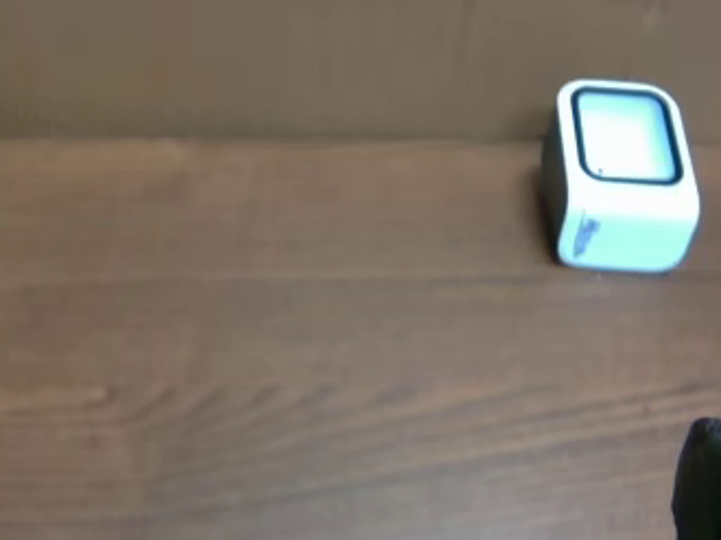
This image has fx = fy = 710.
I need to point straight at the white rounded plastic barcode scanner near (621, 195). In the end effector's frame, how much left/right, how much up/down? 22.3 cm right; 13.2 cm down
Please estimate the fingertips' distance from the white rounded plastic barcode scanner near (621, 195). 44.7 cm
